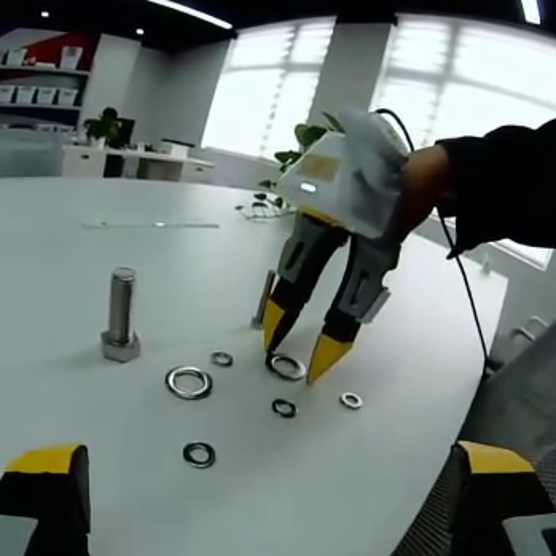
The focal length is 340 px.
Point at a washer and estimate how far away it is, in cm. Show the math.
Pixel: (179, 371)
Edges: (166, 383), (211, 383)
Size in the image = 211 − 166 = 45 px
Actual size ≈ 3.4 cm
Distance from the camera = focal length × actual size ÷ size in the image = 340 × 3.4 ÷ 45 = 25.7 cm
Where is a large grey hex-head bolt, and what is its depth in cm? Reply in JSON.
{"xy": [118, 343], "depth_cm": 23.7}
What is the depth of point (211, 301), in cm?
37.5
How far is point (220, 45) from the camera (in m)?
3.958
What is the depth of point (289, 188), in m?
0.198
